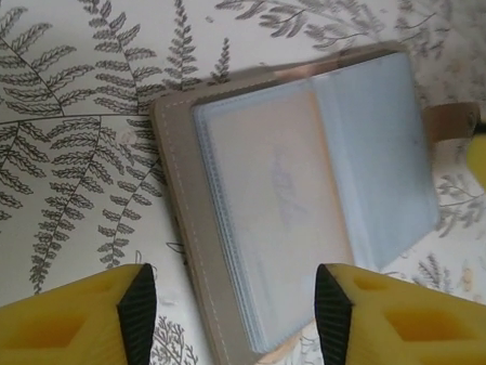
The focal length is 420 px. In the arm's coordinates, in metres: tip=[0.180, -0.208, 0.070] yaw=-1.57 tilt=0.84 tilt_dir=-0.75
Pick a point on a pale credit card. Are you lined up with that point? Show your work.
Pale credit card: pixel (273, 194)
Spot straight below the gripper: (131, 251)
Gap right in the picture ≈ 0.051 m
Gap up in the picture ≈ 0.018 m
Picture right, in the arm's axes = (cos(yaw), sin(yaw)) = (cos(-1.57), sin(-1.57)) = (0.001, -1.000)
Picture up, in the arm's axes = (-sin(yaw), cos(yaw)) = (1.000, 0.001)
Move = gap right * picture right + gap up * picture up = 0.051 * (0.001, -1.000) + 0.018 * (1.000, 0.001) = (0.018, -0.051) m
Goal = tip + move = (0.180, -0.208) + (0.018, -0.051) = (0.198, -0.259) m
Distance to move = sqrt(0.018^2 + (-0.051)^2) = 0.054 m
Lined up (within 0.02 m)? 0.054 >= 0.02, so no
